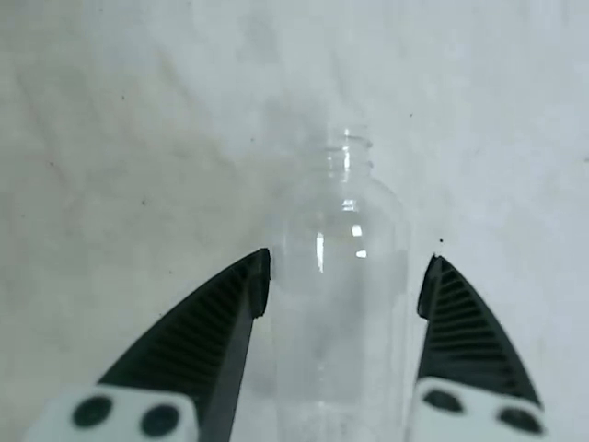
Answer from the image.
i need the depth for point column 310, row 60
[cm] 13.6 centimeters.
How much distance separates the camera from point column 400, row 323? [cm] 15.3 centimeters.
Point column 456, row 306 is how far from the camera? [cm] 10.6 centimeters.
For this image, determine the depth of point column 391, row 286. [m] 0.149 meters.
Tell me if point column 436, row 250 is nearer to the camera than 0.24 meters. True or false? True.
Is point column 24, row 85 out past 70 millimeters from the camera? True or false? True.
